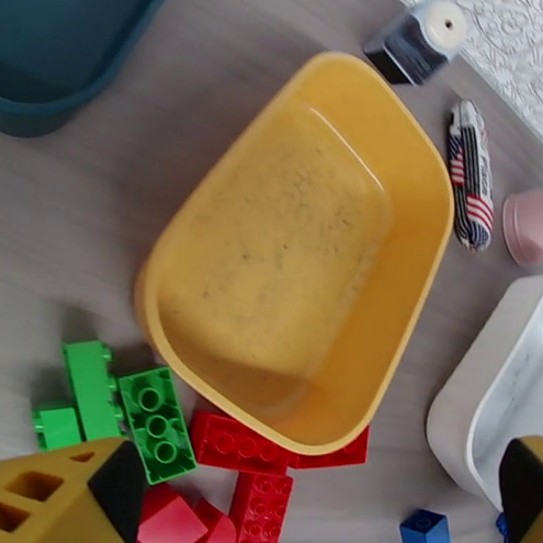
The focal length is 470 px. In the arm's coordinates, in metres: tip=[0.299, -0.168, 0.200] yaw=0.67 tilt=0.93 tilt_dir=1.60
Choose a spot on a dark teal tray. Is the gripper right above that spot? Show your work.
Dark teal tray: pixel (11, 24)
Spot straight below the gripper: (112, 399)
Gap right in the image ≈ -0.097 m
Gap up in the image ≈ 0.214 m
Image right, in the arm's axes = (cos(yaw), sin(yaw)) = (cos(0.67), sin(0.67)) = (0.784, 0.621)
Image up, in the arm's axes = (-sin(yaw), cos(yaw)) = (-0.621, 0.784)
Move = gap right * image right + gap up * image up = -0.097 * (0.784, 0.621) + 0.214 * (-0.621, 0.784) = (-0.209, 0.108) m
New position = tip + move = (0.299, -0.168) + (-0.209, 0.108) = (0.090, -0.060) m
Distance to move = sqrt((-0.209)^2 + 0.108^2) = 0.235 m
Lined up (within 0.02 m)? 0.235 >= 0.02, so no
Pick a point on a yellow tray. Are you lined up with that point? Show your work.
Yellow tray: pixel (285, 281)
Spot straight below the gripper: (112, 399)
Gap right in the image ≈ 0.126 m
Gap up in the image ≈ 0.078 m
Image right, in the arm's axes = (cos(yaw), sin(yaw)) = (cos(0.67), sin(0.67)) = (0.784, 0.621)
Image up, in the arm's axes = (-sin(yaw), cos(yaw)) = (-0.621, 0.784)
Move = gap right * image right + gap up * image up = 0.126 * (0.784, 0.621) + 0.078 * (-0.621, 0.784) = (0.050, 0.139) m
New position = tip + move = (0.299, -0.168) + (0.050, 0.139) = (0.349, -0.029) m
Distance to move = sqrt(0.050^2 + 0.139^2) = 0.148 m
Lined up (within 0.02 m)? 0.148 >= 0.02, so no
